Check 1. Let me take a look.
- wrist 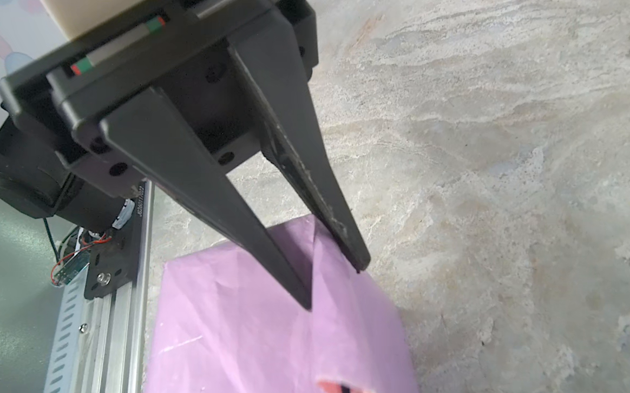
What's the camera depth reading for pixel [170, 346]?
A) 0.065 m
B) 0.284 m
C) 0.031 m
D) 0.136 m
D) 0.136 m
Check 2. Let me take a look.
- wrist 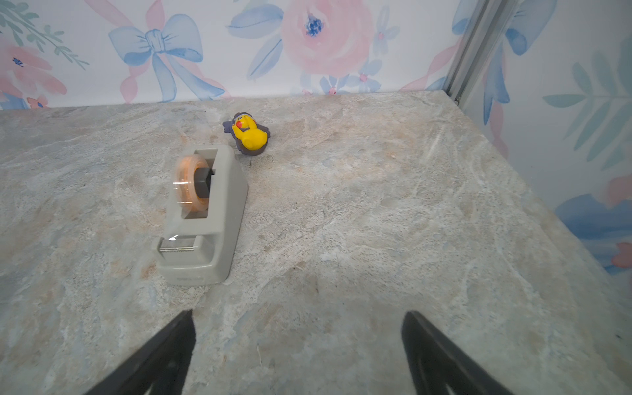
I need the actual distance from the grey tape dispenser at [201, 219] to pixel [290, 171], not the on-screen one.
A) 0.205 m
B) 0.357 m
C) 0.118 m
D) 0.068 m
C) 0.118 m
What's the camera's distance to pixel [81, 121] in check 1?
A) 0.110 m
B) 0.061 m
A) 0.110 m
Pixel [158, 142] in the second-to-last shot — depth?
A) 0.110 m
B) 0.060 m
A) 0.110 m
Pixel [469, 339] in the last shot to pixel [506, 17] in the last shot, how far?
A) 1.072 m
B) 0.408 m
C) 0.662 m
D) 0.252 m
B) 0.408 m
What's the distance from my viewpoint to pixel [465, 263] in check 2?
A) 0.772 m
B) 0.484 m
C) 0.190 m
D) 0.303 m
C) 0.190 m
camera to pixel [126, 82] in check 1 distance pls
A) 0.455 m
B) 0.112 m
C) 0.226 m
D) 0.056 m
B) 0.112 m
